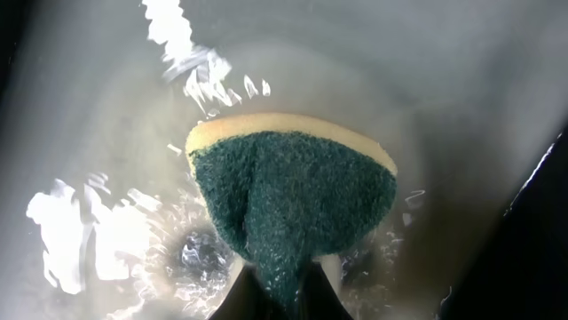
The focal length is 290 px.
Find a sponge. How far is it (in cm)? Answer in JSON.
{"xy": [295, 176], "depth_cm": 8.8}
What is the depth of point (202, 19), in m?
0.09
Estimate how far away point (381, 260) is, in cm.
10.4
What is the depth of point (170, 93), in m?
0.10
